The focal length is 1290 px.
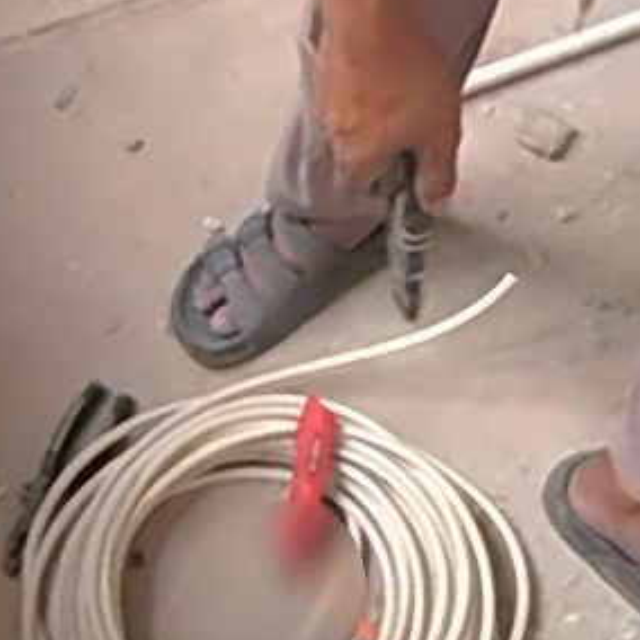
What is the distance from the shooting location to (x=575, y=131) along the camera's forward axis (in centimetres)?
133.9

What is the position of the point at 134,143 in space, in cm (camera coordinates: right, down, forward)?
(-19.1, -18.1, 133.0)

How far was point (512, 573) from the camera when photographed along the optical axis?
1100 mm

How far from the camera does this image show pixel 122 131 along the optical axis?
4.392 feet

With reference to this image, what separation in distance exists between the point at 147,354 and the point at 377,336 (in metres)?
0.217

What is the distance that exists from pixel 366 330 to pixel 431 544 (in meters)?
0.227

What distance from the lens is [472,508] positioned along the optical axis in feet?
3.729

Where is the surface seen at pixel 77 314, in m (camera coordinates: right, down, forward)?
(-0.234, -0.005, 1.241)

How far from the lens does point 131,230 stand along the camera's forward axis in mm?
1285

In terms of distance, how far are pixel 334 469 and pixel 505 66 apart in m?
0.497

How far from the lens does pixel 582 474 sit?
110.6 cm

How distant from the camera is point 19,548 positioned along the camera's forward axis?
1.107 metres

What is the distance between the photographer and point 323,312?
1.250 meters

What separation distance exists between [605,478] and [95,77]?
2.210 ft

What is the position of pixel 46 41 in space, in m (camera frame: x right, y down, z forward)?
(-0.293, -0.297, 1.391)

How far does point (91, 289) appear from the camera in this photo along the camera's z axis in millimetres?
1253

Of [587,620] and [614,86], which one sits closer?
[587,620]

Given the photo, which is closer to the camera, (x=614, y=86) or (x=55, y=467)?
(x=55, y=467)

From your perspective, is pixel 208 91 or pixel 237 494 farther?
pixel 208 91

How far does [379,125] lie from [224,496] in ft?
1.952

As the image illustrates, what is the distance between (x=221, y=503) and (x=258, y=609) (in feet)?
0.327
